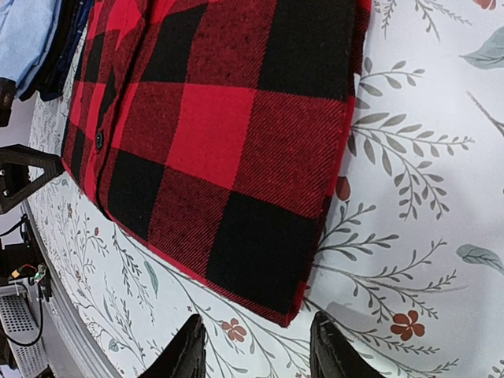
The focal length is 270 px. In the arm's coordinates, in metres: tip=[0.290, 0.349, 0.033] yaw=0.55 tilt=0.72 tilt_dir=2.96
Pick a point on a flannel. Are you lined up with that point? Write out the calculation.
Flannel: at (210, 114)
Where the gripper would land if lowered vertically: (266, 317)
Gap right in the image ≈ -0.021 m
Gap up in the image ≈ 0.084 m
Image right, in the arm's axes = (cos(yaw), sin(yaw)) = (cos(0.55), sin(0.55)) = (0.853, 0.523)
Image up, in the arm's axes = (-sin(yaw), cos(yaw)) = (-0.523, 0.853)
Move = gap right * image right + gap up * image up = -0.021 * (0.853, 0.523) + 0.084 * (-0.523, 0.853) = (-0.062, 0.061) m
Goal = tip + move = (0.290, 0.349) + (-0.062, 0.061) = (0.228, 0.410) m
Distance to move = sqrt((-0.062)^2 + 0.061^2) = 0.087 m
Lined up (within 0.02 m)? 0.087 >= 0.02, so no
